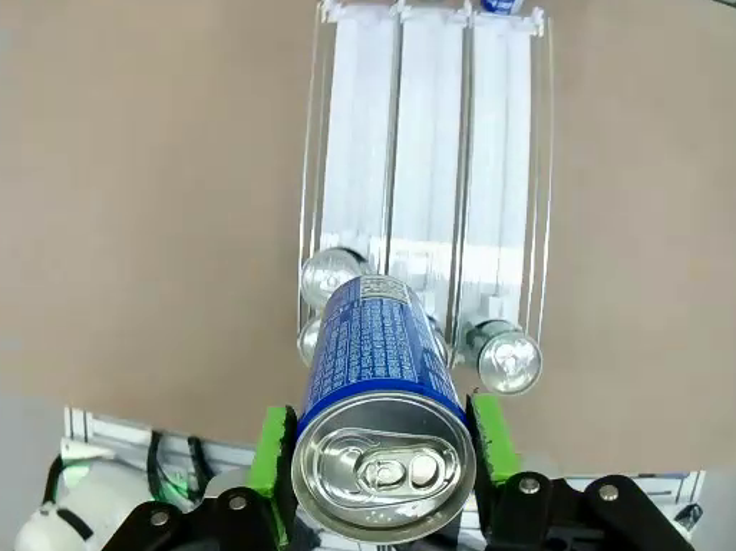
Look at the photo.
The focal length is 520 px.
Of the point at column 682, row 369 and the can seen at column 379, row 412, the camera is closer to the can seen at column 379, row 412.
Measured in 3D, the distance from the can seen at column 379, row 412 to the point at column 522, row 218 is 17.5 in.
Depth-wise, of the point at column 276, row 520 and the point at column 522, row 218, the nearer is the point at column 276, row 520.
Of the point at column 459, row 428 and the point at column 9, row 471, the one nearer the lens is the point at column 459, row 428.
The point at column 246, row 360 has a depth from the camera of 22.2 in.
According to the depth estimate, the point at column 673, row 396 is 20.8 in from the camera.
